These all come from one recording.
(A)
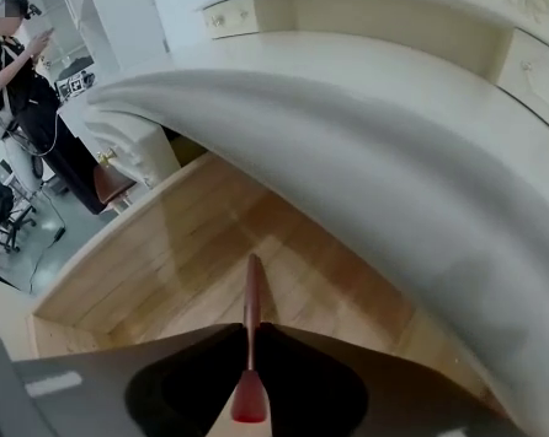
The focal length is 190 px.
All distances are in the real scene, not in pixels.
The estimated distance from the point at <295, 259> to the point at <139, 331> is 6.5 in.
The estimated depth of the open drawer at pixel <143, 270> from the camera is 4.9 in.
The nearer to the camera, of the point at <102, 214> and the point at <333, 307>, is the point at <333, 307>.
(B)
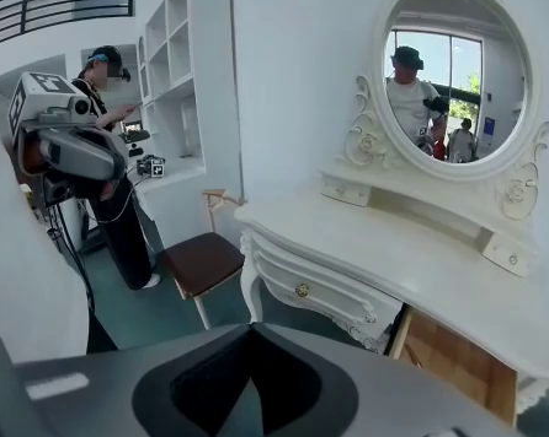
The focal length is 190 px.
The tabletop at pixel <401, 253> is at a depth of 16.3 in.
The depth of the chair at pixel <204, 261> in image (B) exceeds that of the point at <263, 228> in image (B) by 14.8 in.
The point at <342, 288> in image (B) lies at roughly 15.2 in from the camera.
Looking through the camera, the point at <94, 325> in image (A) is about 3.9 in away.
